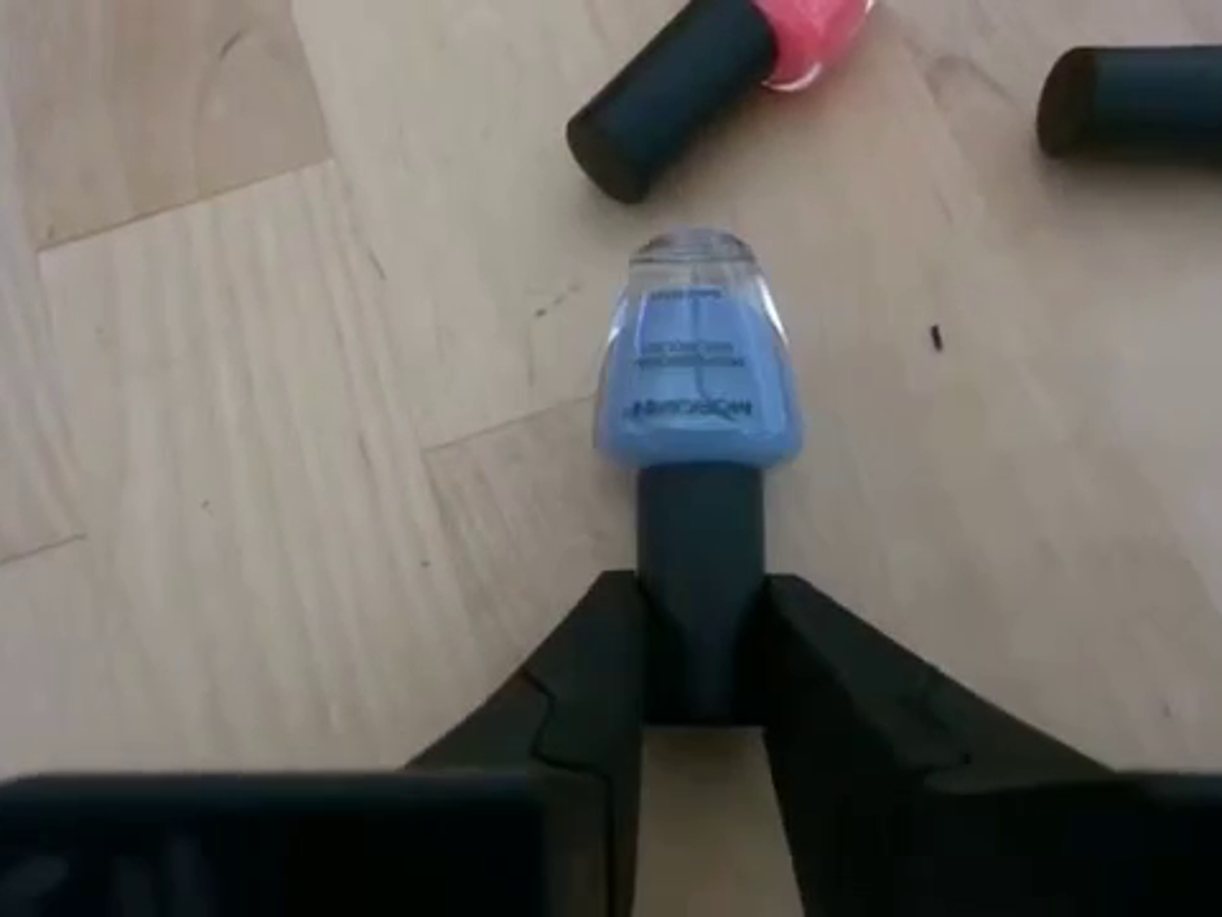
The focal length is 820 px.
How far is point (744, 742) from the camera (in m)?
0.100
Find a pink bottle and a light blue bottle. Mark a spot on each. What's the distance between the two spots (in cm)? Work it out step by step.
Pink bottle: pixel (737, 47), depth ~ 11.1 cm
Light blue bottle: pixel (696, 385), depth ~ 10.0 cm
Difference across the image ~ 4.8 cm
Depth difference = 11.1 - 10.0 = 1.1 cm
Distance = sqrt(difference across the image**2 + depth difference**2) = sqrt(4.8**2 + 1.1**2) = 4.9 cm
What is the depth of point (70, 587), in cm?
10.1
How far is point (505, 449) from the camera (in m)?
0.106
